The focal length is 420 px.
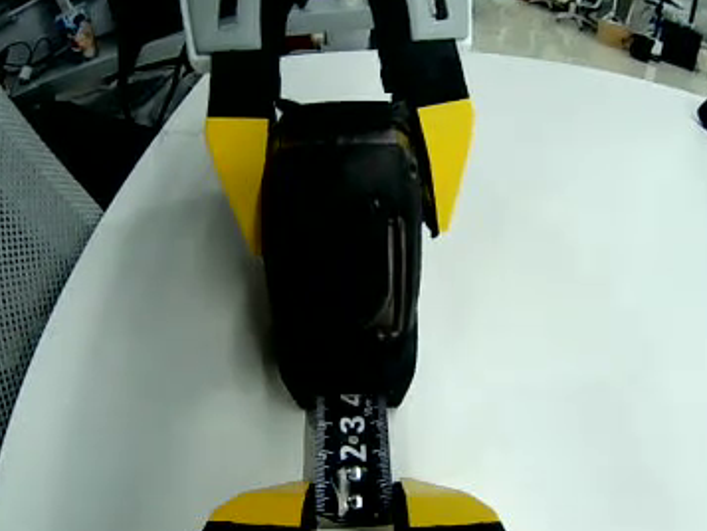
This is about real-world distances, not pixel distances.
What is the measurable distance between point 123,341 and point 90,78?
3.385ft

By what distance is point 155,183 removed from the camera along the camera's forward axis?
10.02 inches

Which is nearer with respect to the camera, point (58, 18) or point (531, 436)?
point (531, 436)

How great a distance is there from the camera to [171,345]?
163 millimetres

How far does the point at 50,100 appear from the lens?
0.86 m

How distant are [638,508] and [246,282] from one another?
189 millimetres

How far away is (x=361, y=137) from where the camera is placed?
0.356 feet

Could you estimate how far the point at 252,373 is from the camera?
153 millimetres

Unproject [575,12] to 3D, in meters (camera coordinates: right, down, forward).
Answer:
(2.530, -2.898, 3.671)

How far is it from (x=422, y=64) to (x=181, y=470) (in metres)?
0.16

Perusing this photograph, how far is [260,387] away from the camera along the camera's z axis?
0.15 metres

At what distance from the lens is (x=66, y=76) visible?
32.64 inches

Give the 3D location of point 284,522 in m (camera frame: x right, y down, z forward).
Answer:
(-0.014, 0.054, 0.075)

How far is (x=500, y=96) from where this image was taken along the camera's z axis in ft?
1.10

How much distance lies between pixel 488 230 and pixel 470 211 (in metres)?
0.02

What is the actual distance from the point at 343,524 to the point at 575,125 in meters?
0.33

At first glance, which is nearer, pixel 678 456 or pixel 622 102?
pixel 678 456

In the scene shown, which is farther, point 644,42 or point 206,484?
point 644,42

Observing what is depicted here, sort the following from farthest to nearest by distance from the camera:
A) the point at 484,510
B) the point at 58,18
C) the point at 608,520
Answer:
the point at 58,18 > the point at 608,520 > the point at 484,510

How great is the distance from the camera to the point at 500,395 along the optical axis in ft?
0.47

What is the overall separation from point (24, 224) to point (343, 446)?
0.22 m

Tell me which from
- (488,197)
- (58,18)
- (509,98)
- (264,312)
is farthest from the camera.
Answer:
(58,18)

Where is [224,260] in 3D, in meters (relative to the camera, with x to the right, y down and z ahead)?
(-0.062, -0.003, 0.198)
